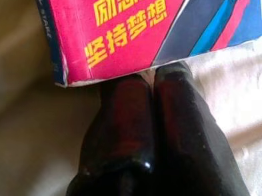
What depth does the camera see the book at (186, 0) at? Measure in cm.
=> 7.4 centimeters
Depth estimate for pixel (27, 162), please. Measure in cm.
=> 8.4 centimeters
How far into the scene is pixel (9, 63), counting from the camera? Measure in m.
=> 0.075 meters
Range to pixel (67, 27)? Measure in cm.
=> 6.1 centimeters
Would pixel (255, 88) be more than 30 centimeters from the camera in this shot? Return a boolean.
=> False
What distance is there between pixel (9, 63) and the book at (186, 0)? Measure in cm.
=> 5.3 centimeters
